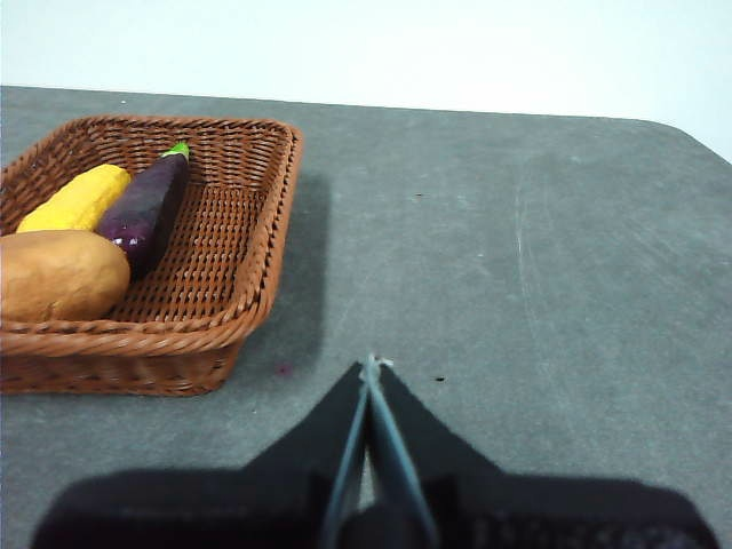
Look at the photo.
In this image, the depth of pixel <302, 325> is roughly 0.32m.
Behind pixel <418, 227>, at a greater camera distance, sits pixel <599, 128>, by 0.25m.
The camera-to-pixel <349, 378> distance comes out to 0.12m.
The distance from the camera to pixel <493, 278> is 0.38m.
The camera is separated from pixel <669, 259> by 0.41m.
